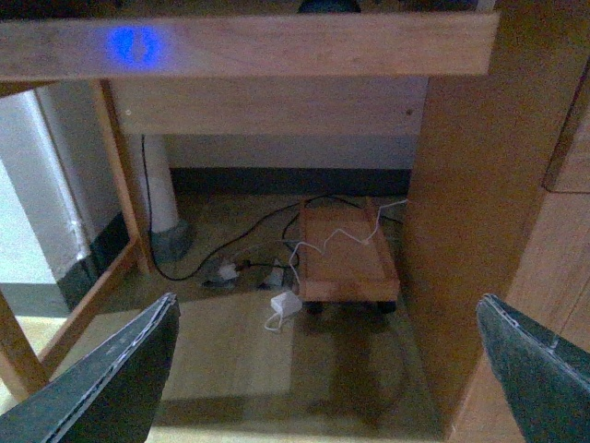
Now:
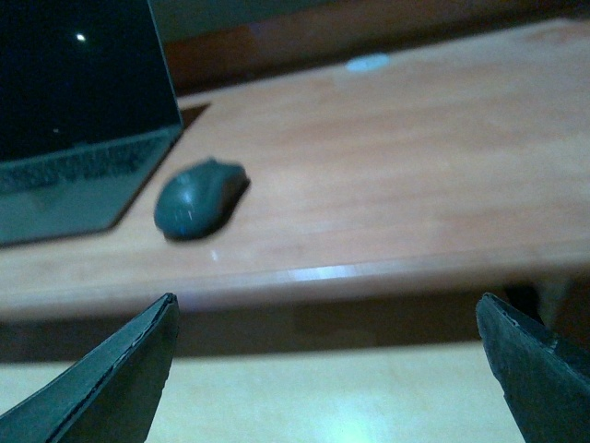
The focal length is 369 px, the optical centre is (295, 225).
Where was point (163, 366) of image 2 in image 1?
on the gripper
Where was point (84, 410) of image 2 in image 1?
on the gripper
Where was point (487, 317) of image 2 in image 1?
on the gripper
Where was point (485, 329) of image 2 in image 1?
on the gripper
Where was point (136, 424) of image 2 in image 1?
on the gripper
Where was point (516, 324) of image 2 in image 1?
on the gripper
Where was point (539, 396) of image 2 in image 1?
on the gripper
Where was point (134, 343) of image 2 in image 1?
on the gripper
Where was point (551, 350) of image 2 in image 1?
on the gripper
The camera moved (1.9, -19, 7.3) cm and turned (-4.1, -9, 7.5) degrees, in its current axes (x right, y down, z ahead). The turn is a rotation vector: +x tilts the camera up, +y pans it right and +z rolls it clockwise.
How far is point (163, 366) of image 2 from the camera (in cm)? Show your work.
Match in image 1: it moves with the camera, so can't triangulate
Depth by eye ≈ 9.1 cm
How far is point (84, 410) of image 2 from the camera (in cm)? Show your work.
Match in image 1: it moves with the camera, so can't triangulate
Depth by eye ≈ 6.2 cm
